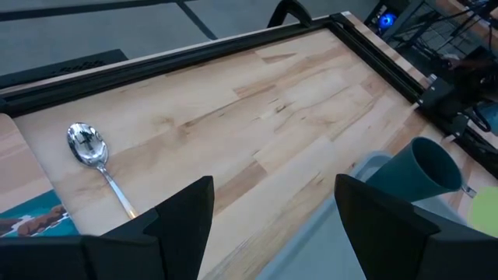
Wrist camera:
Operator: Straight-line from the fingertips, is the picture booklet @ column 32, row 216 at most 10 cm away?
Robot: No
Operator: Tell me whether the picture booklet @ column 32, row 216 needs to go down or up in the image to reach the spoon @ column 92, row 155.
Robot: up
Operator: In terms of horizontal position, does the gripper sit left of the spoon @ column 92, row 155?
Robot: No
